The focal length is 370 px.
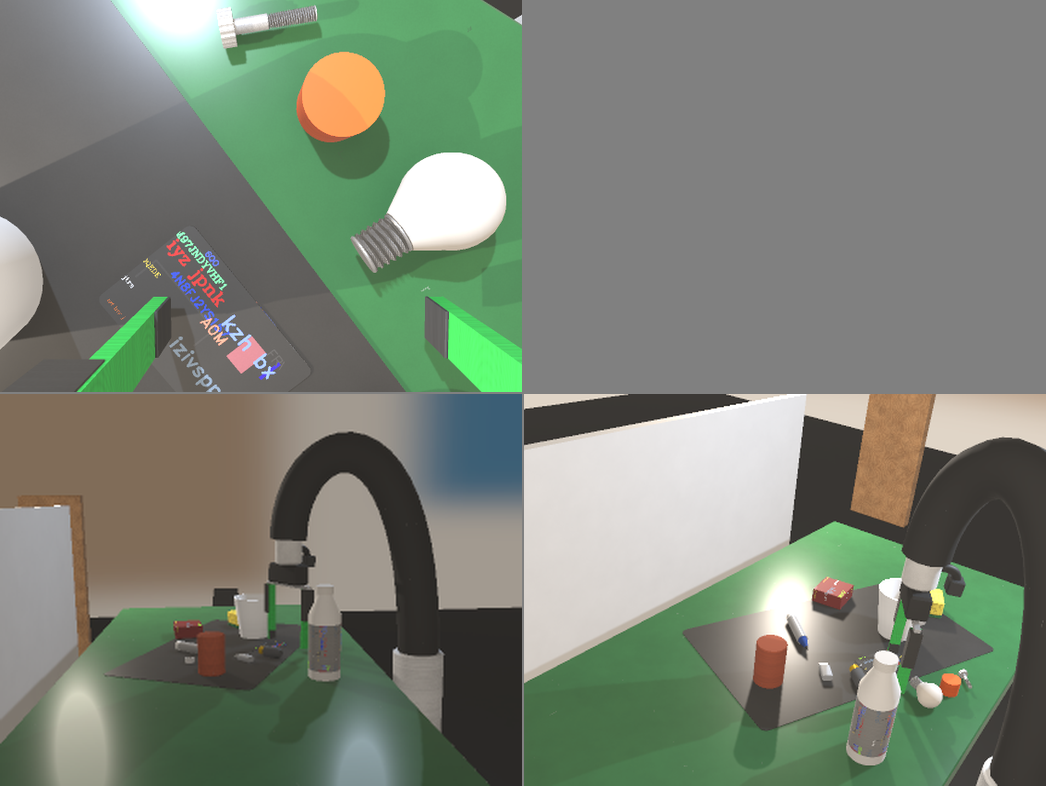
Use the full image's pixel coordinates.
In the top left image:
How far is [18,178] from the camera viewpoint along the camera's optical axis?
160mm

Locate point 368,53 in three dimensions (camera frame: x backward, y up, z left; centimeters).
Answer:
(-15.6, 6.0, -4.5)

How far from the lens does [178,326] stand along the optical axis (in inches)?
6.38

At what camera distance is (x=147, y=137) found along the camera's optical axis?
0.158 m

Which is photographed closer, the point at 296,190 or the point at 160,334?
the point at 160,334

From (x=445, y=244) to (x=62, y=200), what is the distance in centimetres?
15.5

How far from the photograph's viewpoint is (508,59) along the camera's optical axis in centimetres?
15.5

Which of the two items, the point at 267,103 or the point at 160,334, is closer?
the point at 160,334

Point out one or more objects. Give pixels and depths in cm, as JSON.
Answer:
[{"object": "card", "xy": [210, 332], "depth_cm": 16.2}, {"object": "bulb", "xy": [436, 210], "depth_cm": 12.6}, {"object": "cylinder", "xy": [340, 97], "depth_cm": 13.3}, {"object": "bolt", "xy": [259, 22], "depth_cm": 14.6}]

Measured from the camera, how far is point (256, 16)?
0.146 m

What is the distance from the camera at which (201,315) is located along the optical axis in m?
0.162

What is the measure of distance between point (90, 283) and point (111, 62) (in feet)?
0.312

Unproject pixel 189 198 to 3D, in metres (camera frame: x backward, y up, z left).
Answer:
(-0.159, -0.001, 0.031)

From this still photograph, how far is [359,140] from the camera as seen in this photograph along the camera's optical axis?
158mm

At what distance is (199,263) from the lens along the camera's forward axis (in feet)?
0.525

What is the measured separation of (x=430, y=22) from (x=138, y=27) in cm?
12.1

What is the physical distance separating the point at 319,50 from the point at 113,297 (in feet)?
0.453
